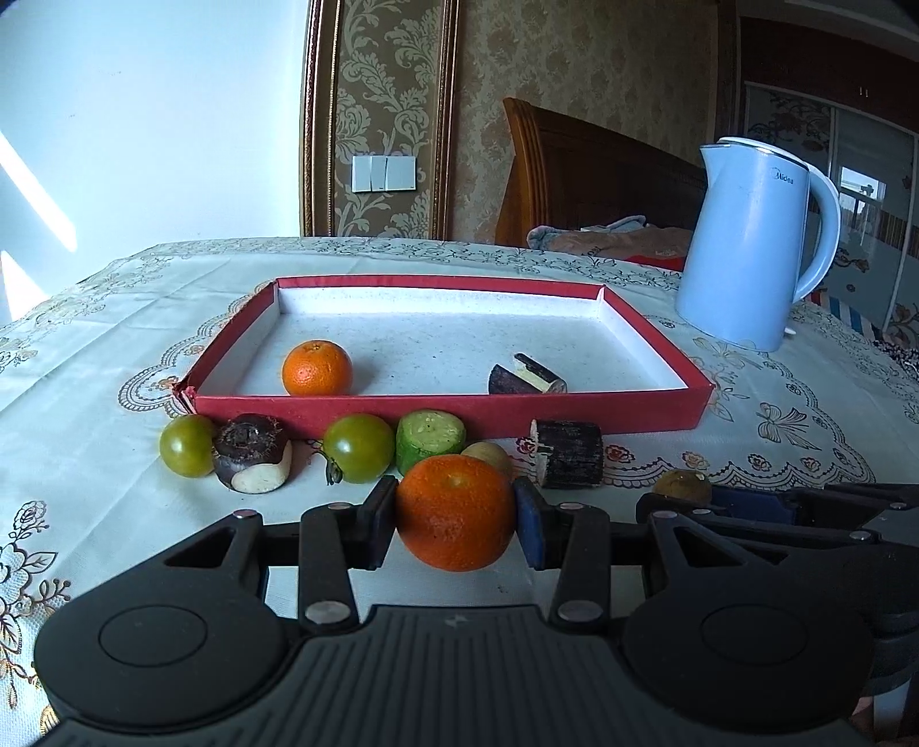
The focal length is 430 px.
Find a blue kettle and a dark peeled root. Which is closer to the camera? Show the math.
Blue kettle: pixel (741, 284), depth ≈ 38.5 cm
Dark peeled root: pixel (569, 450), depth ≈ 19.5 cm
Depths: 19.5 < 38.5
Answer: dark peeled root
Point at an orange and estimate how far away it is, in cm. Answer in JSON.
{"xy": [454, 504], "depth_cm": 12.9}
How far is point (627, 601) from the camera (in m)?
0.150
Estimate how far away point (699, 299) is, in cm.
43.0
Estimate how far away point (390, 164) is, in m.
0.950
